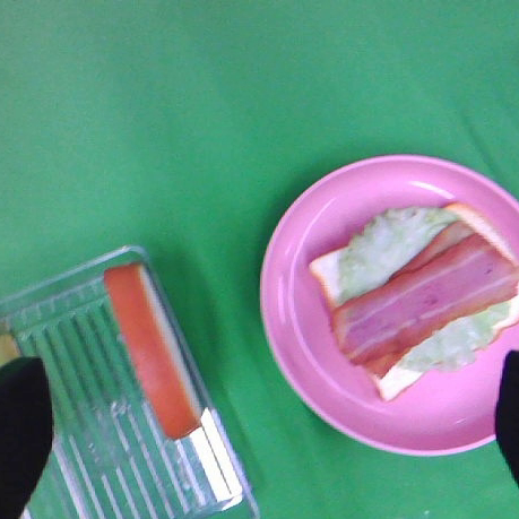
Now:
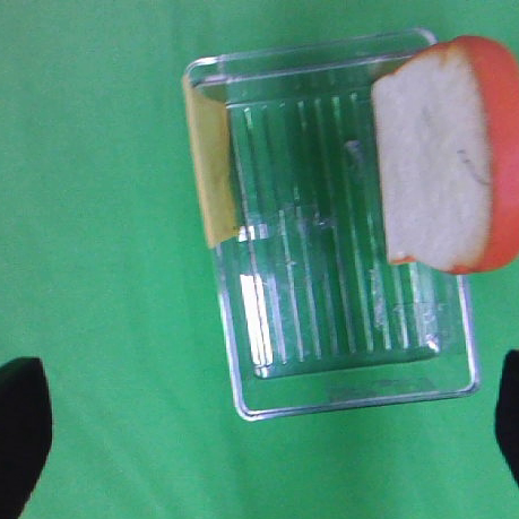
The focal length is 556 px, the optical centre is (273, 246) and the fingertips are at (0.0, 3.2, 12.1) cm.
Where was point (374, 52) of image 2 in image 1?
[100, 272]
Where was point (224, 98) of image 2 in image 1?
[9, 330]
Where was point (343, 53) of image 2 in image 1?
[78, 278]
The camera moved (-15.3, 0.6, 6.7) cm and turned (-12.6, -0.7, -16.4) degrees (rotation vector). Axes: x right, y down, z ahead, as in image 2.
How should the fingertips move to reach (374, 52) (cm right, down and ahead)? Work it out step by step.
In image 1: (100, 272)
Lens distortion: small
With the camera's turn undone = (100, 272) rotated by (12.6, 0.7, 16.4) degrees = (121, 100)
Shift in x = 121 - 374 = -253 px
Pixels from centre = 121 - 273 = -152 px
Depth = (focal length * move right - pixels from centre * move ahead) / shift = (556 * (-15.3) - (-152) * 6.7) / (-253) = (-8506.8 - (-1018.4)) / (-253) = -7488.4 / (-253) = 29.6 cm
Right of the camera = (x - centre x) * depth / focal length = (374 - 273) * 29.6 / 556 = 5.4 cm
Down from the camera = (y - centre y) * depth / focal length = (52 - 246) * 29.6 / 556 = -10.3 cm
From the fingertips = (right, down, depth) - fingertips = (5.4, -10.3, 29.6) - (0.0, 3.2, 12.1) = (5.4, -13.5, 17.5) cm
Between the fingers? no
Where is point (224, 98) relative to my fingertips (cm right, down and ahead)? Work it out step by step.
In image 1: (9, 330)
Lens distortion: small
With the camera's turn undone = (9, 330) rotated by (12.6, 0.7, 16.4) degrees = (20, 132)
Shift in x = 20 - 224 = -204 px
Pixels from centre = 20 - 273 = -253 px
Depth = (focal length * move right - pixels from centre * move ahead) / shift = (556 * (-15.3) - (-253) * 6.7) / (-204) = (-8506.8 - (-1695.1)) / (-204) = -6811.7 / (-204) = 33.4 cm
Right of the camera = (x - centre x) * depth / focal length = (224 - 273) * 33.4 / 556 = -2.9 cm
Down from the camera = (y - centre y) * depth / focal length = (98 - 246) * 33.4 / 556 = -8.9 cm
From the fingertips = (right, down, depth) - fingertips = (-2.9, -8.9, 33.4) - (0.0, 3.2, 12.1) = (-2.9, -12.1, 21.3) cm
Between the fingers? no
